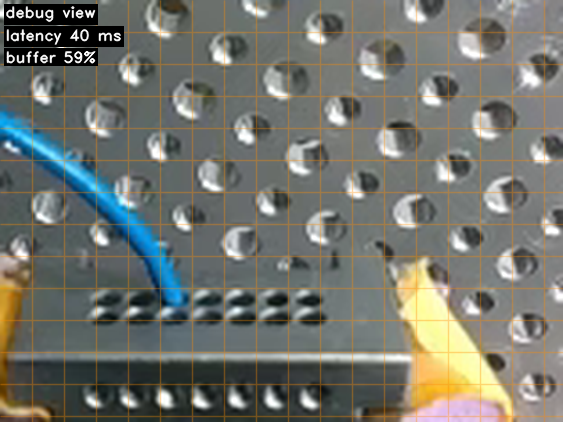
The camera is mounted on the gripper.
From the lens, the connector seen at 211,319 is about 10.8 cm away.
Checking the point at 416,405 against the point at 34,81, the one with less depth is the point at 416,405.
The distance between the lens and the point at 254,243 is 25.7 cm.
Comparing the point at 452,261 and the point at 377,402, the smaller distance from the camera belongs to the point at 377,402.
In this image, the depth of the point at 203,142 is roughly 23.7 cm.
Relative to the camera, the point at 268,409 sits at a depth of 10.5 cm.
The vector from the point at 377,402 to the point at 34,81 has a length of 14.4 cm.
